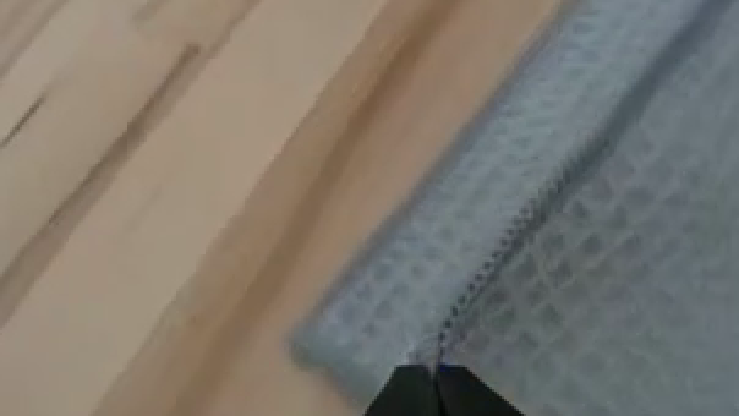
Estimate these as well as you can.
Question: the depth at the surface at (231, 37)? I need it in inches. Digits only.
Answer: 10.4

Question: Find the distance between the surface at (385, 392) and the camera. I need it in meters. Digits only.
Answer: 0.093

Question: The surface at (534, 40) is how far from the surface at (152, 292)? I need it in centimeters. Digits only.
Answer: 13.3

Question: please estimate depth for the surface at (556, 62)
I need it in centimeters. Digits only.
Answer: 23.3

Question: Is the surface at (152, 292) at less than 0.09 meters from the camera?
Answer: no

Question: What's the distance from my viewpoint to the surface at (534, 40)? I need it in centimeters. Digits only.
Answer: 23.8

